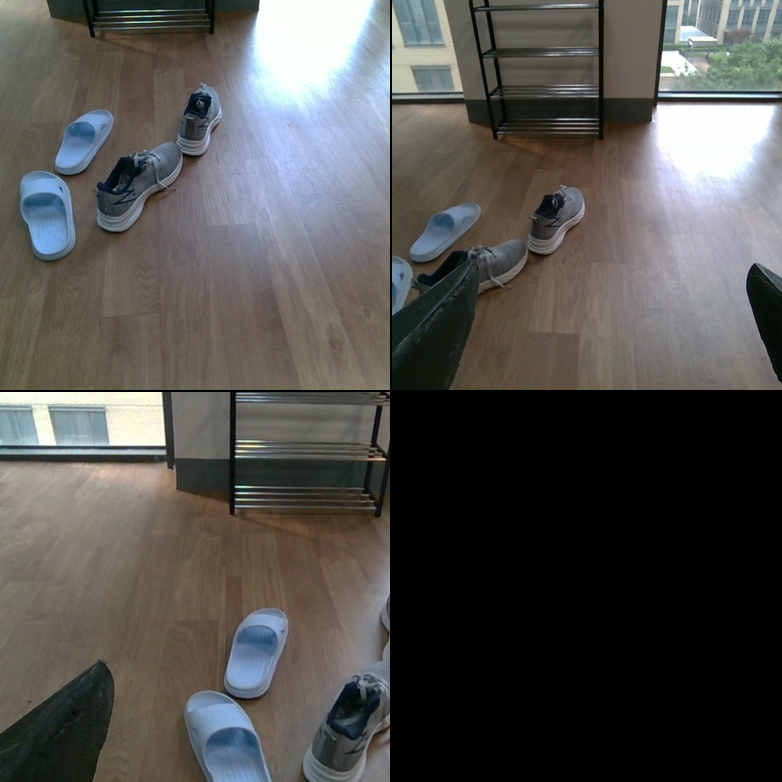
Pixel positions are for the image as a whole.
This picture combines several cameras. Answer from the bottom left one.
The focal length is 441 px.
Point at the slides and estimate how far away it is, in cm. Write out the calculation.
Location: (256, 652)
Opposite edges: (232, 643), (278, 660)
Span in the image = sqrt((278 - 232)^2 + (660 - 643)^2) = 49 px
Real span ≈ 9.3 cm
Depth = focal length * real span / span in the image = 441 * 9.3 / 49 = 83.7 cm
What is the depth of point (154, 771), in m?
0.644
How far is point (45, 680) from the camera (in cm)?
78.5
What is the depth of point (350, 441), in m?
1.574
